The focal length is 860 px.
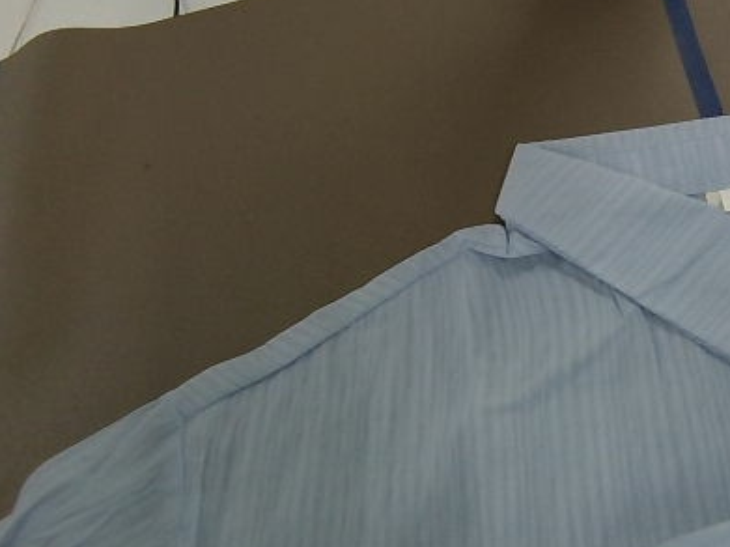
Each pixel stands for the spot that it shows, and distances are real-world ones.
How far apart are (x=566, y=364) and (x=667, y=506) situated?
63mm

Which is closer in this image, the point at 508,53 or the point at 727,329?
the point at 727,329

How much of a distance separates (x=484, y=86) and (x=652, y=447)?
0.197 metres

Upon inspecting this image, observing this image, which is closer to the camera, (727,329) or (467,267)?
(727,329)

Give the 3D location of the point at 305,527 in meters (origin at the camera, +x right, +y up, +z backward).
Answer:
(-0.021, -0.092, -0.321)

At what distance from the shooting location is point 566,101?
1.288 ft

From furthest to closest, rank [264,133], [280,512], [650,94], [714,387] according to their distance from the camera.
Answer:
[264,133] > [650,94] > [280,512] > [714,387]

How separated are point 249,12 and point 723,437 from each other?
1.159 feet

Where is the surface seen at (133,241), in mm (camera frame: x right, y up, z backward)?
(-112, 16, -432)

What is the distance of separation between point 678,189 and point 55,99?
353 millimetres

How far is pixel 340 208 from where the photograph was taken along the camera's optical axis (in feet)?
1.319

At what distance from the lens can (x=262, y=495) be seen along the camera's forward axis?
0.334 meters

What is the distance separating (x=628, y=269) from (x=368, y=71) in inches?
7.23

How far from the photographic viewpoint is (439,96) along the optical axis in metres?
0.420

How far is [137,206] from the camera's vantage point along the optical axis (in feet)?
1.458

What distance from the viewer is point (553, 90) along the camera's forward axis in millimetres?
398

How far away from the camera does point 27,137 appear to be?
19.73 inches

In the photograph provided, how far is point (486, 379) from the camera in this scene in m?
0.329

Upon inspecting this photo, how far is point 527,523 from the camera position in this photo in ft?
0.966

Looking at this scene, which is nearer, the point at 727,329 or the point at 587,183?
the point at 727,329

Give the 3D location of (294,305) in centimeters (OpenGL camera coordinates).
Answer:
(-3.0, -1.4, -38.1)

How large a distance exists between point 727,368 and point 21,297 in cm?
32.5

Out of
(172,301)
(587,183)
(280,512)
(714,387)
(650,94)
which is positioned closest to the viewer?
(714,387)
